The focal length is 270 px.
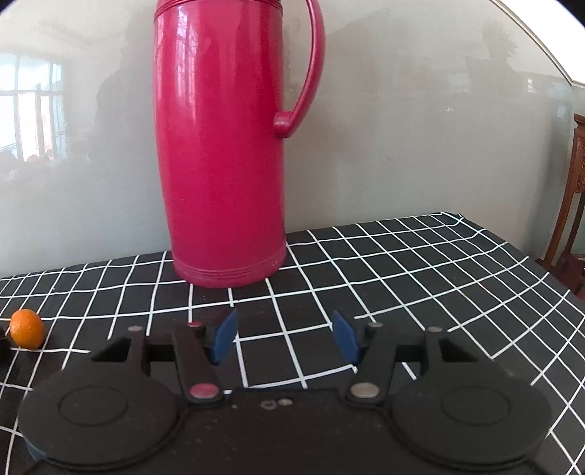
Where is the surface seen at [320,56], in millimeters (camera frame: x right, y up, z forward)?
(28, 160, 185)

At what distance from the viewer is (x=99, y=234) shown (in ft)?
1.03

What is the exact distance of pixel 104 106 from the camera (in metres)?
0.25

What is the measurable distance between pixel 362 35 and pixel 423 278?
0.34 m

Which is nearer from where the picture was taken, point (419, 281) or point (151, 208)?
point (419, 281)

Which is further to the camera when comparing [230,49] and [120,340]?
[230,49]

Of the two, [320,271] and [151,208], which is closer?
[320,271]

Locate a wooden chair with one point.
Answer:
(574,204)

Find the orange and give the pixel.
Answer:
(25, 328)

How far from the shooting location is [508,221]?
1.867ft

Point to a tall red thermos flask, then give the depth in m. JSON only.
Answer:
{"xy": [218, 147], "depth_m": 0.214}

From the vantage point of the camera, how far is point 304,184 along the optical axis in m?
0.37

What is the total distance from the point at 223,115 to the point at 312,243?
0.643ft

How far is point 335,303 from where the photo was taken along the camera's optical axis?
0.24 meters

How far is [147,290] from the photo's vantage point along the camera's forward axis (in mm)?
254

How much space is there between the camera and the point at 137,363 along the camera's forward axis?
66 millimetres

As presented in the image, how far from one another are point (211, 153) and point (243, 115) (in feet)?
0.14

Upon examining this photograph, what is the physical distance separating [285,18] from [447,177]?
1.290 ft

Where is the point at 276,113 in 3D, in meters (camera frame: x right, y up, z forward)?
(-0.009, 0.121, 0.222)

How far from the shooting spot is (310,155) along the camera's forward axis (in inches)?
14.08
